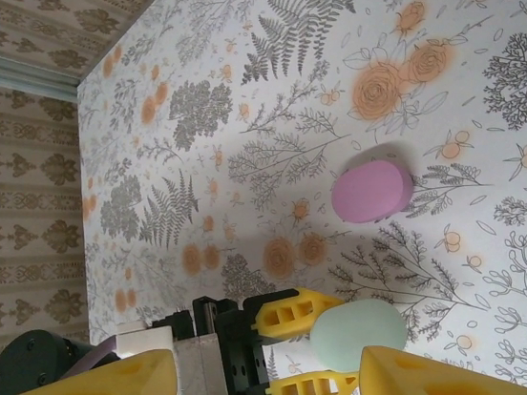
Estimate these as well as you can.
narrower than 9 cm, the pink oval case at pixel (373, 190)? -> Yes
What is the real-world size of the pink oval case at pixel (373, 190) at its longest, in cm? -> 6.1 cm
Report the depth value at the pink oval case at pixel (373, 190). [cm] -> 26.7 cm
